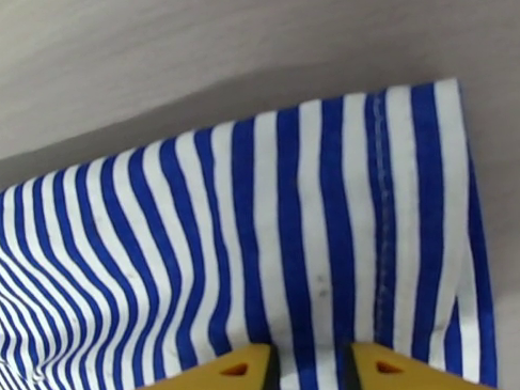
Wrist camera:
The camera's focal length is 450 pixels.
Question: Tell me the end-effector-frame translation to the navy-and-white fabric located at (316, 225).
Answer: left 0.3 centimeters, up 2.8 centimeters and forward 1.4 centimeters

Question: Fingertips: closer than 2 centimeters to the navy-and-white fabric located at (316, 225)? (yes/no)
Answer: no

